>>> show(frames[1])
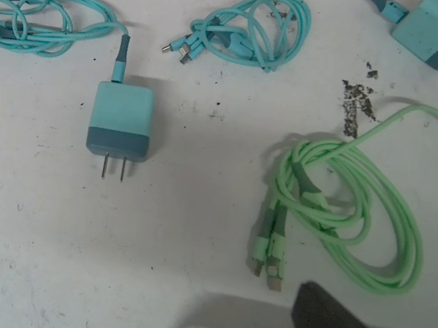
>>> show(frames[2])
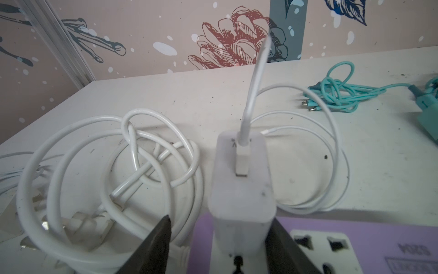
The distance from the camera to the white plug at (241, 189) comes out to 2.7 inches.
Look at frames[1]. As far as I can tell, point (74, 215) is 8.5 inches from the camera.
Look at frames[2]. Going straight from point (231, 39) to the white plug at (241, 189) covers 16.7 inches.
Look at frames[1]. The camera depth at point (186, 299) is 8.6 inches.
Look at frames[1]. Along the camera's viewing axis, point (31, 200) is 8.3 inches out.
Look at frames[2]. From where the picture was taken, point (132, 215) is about 6.0 inches away.
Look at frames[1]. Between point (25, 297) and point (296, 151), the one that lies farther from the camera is point (296, 151).
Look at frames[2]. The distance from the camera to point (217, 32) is 15.6 inches.
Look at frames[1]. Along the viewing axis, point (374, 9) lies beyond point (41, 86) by 3.5 inches.
